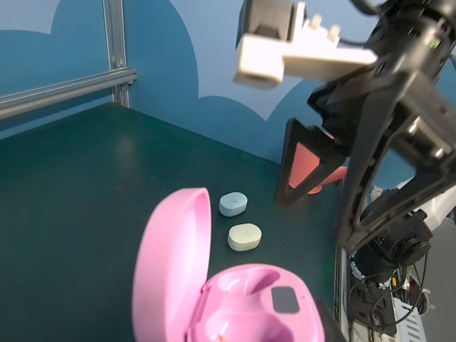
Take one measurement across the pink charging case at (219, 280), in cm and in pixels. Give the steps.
Real span ≈ 5.1 cm
Opposite edges: (134, 280), (302, 280)
Apparent span = 302 - 134 = 168 px
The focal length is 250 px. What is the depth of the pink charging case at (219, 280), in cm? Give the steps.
Depth = focal length × real span / apparent span = 250 × 5.1 / 168 = 7.6 cm
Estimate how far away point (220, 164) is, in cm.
60.1
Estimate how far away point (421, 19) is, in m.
0.16
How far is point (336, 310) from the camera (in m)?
0.38
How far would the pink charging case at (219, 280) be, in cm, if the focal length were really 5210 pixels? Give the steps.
Depth = focal length × real span / apparent span = 5210 × 5.1 / 168 = 158.2 cm
